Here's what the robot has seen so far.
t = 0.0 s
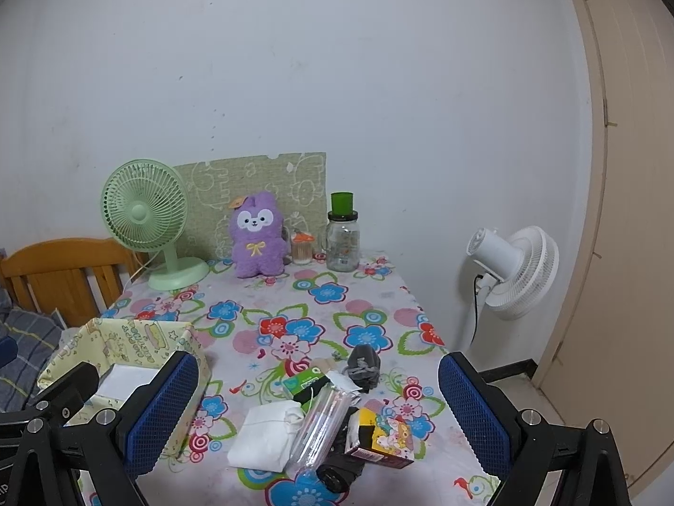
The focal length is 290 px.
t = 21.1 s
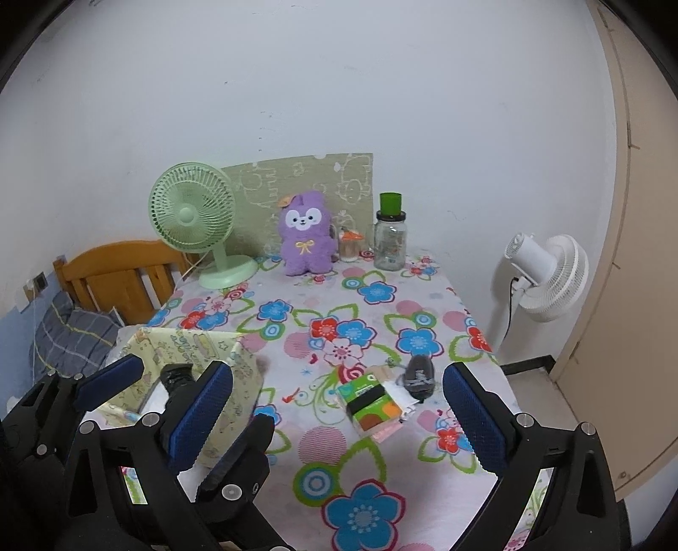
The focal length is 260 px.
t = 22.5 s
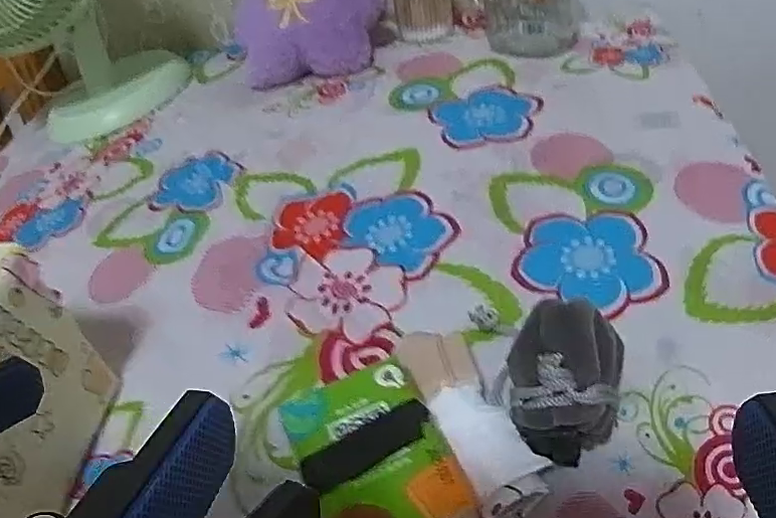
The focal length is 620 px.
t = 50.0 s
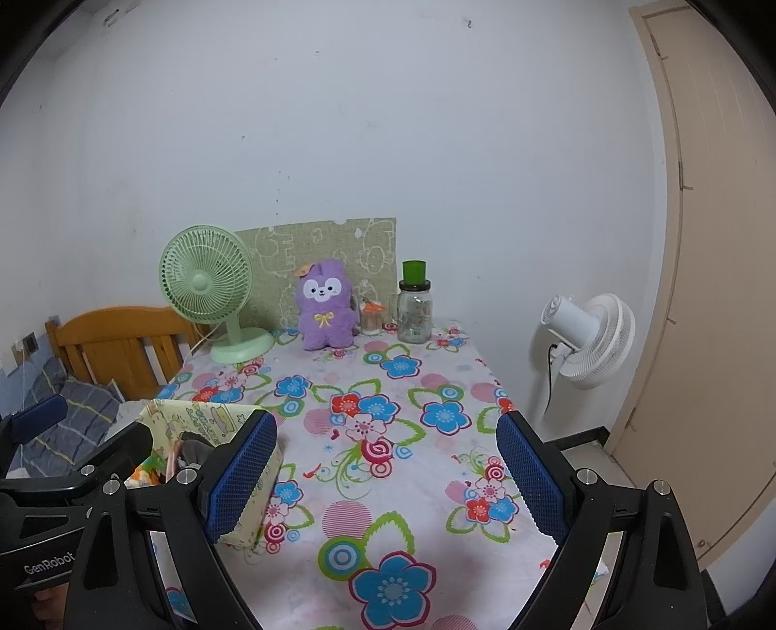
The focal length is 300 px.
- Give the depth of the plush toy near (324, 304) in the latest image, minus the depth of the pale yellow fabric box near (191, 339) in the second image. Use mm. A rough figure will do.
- 354 millimeters
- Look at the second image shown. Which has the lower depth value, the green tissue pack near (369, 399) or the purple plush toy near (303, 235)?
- The green tissue pack
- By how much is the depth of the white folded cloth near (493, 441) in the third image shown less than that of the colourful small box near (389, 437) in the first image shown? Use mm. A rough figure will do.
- 43 millimeters
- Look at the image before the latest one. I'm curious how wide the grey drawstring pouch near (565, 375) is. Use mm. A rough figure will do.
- About 46 millimeters
